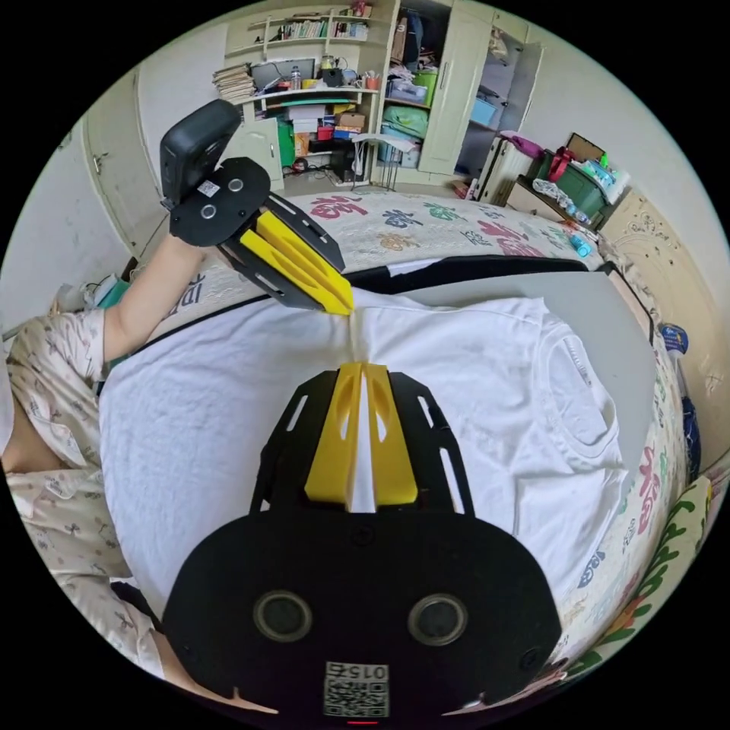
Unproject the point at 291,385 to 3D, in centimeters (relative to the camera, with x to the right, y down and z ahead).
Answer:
(-7.1, 1.4, 20.0)

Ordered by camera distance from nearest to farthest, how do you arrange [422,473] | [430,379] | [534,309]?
[422,473], [430,379], [534,309]

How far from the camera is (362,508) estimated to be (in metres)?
0.159

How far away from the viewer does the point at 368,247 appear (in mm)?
317

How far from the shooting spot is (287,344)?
218 mm

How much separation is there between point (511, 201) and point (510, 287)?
1651 mm

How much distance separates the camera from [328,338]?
0.223 metres

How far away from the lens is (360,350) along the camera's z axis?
21.2 centimetres

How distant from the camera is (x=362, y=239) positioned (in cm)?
33.0

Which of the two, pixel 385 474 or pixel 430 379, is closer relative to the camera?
pixel 385 474

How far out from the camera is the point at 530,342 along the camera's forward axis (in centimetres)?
24.6

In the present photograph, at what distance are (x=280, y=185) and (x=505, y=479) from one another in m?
2.445

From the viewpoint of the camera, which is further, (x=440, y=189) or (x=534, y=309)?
(x=440, y=189)

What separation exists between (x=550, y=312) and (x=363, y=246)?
0.340 meters

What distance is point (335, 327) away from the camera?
0.228 m

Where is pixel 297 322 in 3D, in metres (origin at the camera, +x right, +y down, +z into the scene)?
(-0.076, -0.054, 0.231)

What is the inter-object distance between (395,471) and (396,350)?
0.527 ft

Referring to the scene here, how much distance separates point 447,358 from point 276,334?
18.7 centimetres

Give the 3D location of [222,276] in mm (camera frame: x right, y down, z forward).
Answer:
(-227, -149, 278)

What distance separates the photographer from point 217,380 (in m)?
0.195

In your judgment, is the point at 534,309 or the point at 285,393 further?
the point at 534,309

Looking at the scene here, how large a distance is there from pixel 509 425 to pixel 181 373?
1.214ft

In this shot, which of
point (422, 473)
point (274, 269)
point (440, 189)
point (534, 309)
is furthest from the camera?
point (440, 189)
